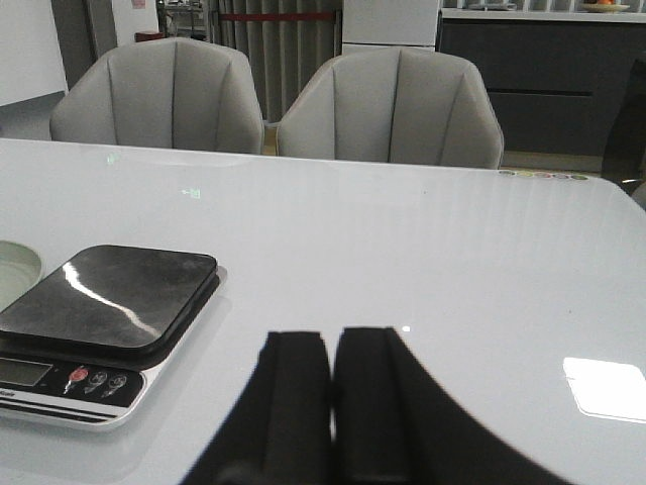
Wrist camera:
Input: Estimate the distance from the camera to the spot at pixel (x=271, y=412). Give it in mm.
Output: 85
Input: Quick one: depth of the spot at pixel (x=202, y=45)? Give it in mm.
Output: 1197
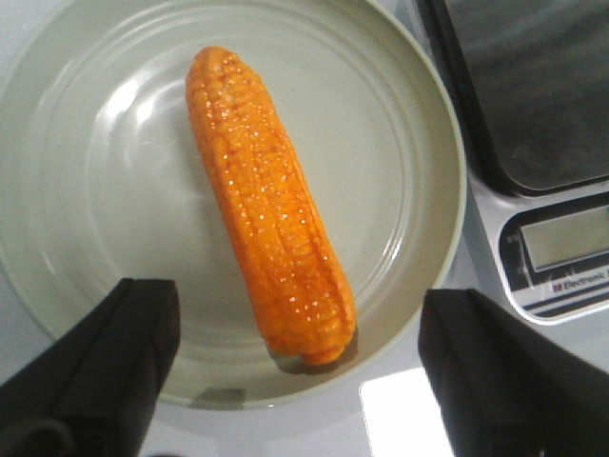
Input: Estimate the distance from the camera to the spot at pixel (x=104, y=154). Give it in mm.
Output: 210
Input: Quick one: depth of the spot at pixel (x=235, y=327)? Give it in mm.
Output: 204
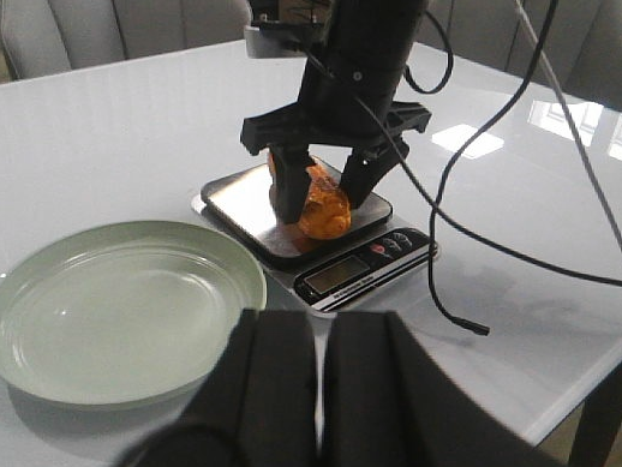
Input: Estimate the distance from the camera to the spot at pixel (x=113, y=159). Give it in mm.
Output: 670
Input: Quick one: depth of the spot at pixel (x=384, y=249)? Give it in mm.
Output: 508
